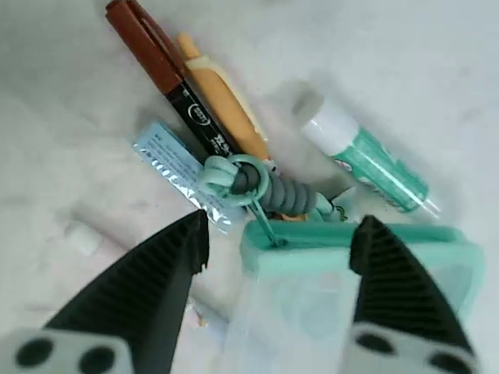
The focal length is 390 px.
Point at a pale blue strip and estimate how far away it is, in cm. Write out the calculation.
Position in the image: (176, 174)
Endpoints: (142, 130), (233, 221)
Size in the image = sqrt((233 - 142)^2 + (221 - 130)^2) = 129 px
Actual size: about 5.9 cm
Distance = focal length * actual size / size in the image = 390 * 5.9 / 129 = 17.8 cm
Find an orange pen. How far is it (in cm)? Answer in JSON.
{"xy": [220, 103], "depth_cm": 17.6}
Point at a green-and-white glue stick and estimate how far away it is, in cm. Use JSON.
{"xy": [367, 165], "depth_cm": 18.5}
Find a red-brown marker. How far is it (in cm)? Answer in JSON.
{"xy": [158, 65], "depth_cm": 16.7}
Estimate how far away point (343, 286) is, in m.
0.213
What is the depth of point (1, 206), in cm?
18.2
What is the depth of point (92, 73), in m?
0.174
